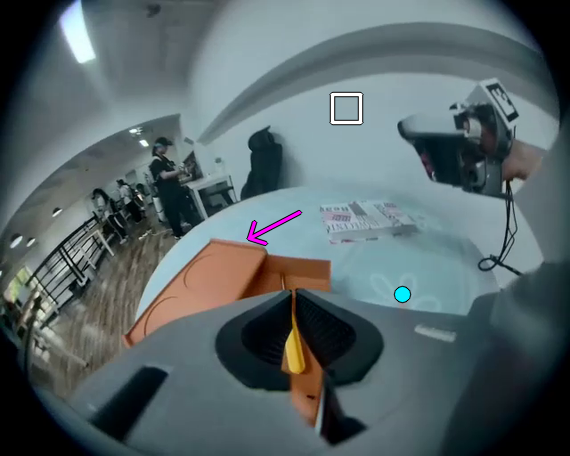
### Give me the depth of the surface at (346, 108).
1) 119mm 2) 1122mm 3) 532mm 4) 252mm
3

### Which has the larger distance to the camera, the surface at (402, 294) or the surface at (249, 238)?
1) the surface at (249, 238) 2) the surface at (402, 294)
1

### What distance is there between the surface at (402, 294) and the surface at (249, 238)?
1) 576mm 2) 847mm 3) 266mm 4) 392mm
4

